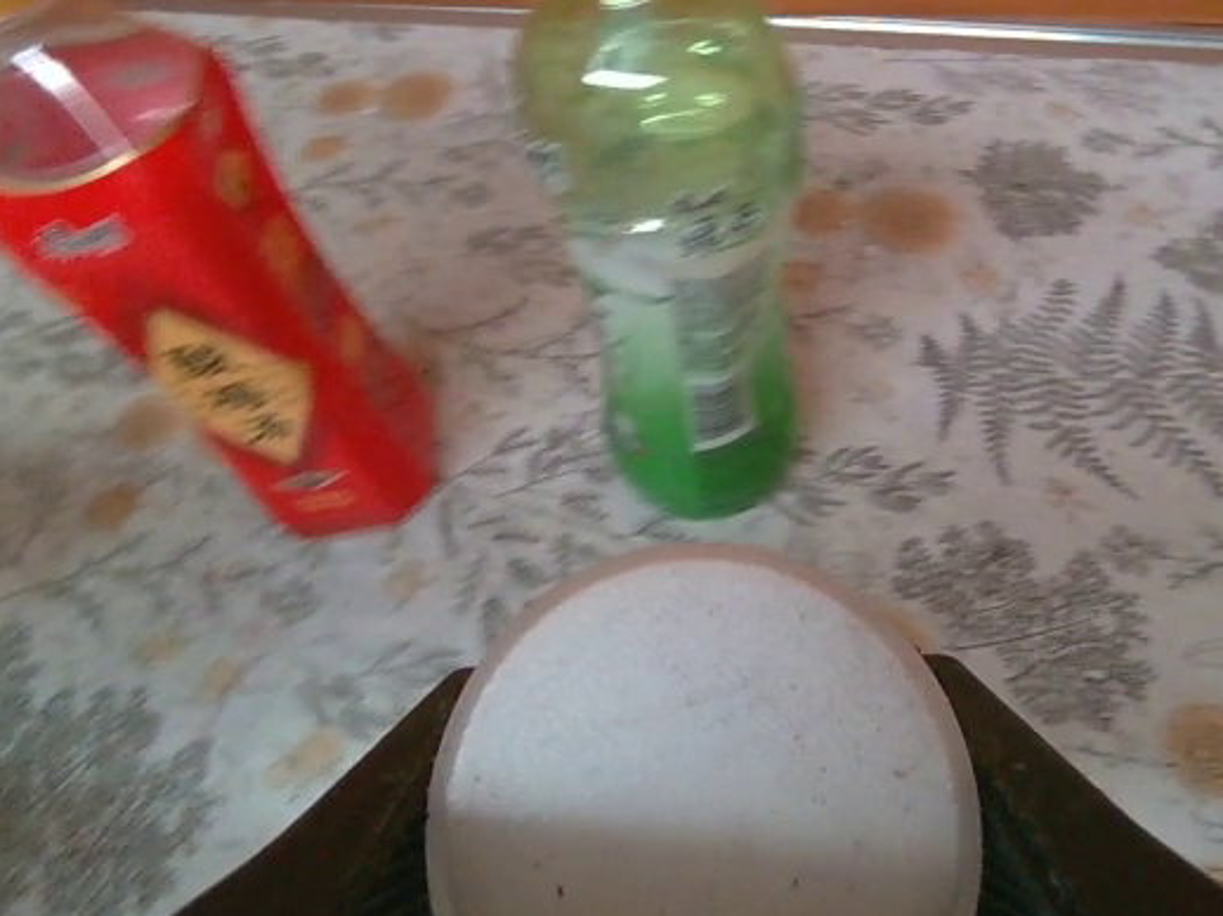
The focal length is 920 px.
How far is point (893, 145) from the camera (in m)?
0.42
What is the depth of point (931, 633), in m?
0.30
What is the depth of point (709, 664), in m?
0.07
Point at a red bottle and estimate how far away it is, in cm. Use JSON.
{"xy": [121, 178], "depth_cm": 19.6}
